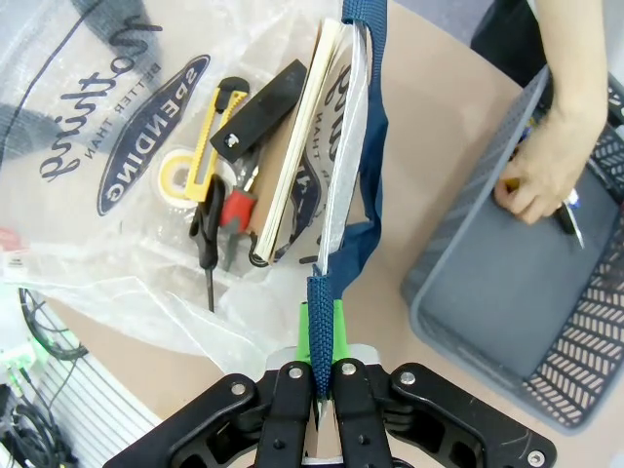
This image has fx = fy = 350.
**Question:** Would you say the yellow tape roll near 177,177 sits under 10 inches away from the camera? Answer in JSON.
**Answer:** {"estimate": false}

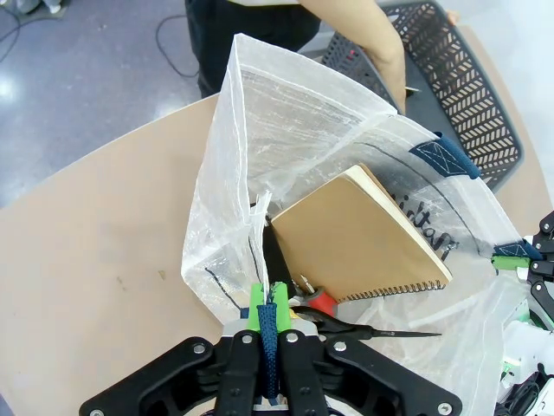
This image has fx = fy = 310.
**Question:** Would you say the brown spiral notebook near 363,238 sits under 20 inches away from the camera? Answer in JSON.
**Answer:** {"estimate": true}

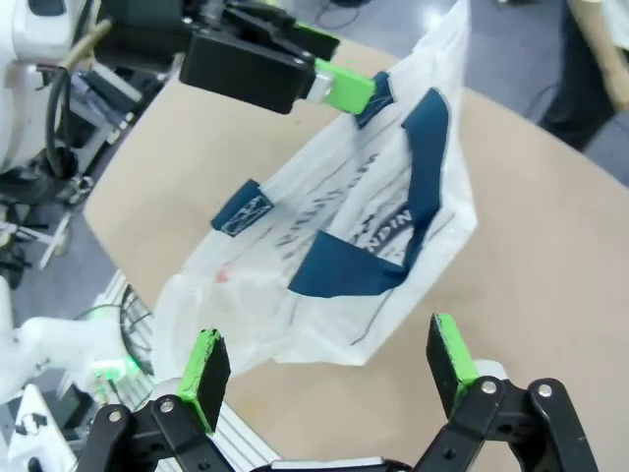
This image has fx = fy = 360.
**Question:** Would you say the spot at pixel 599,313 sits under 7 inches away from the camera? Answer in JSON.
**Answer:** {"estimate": false}

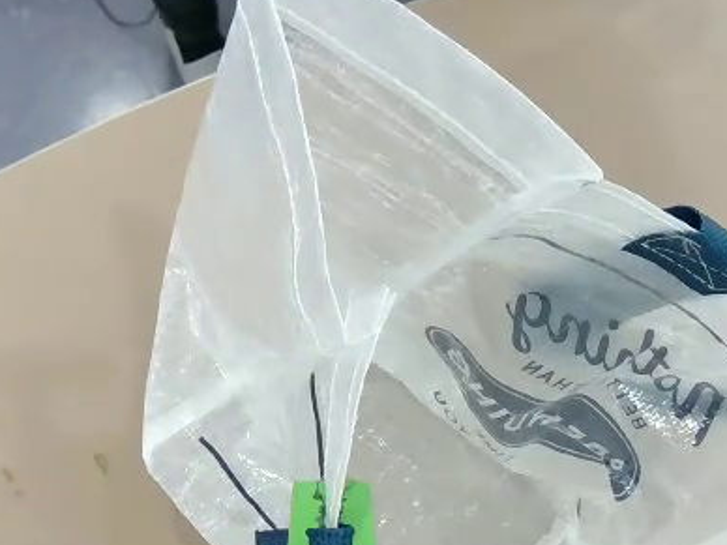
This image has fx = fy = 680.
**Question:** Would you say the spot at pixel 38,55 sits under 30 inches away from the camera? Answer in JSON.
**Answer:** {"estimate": false}

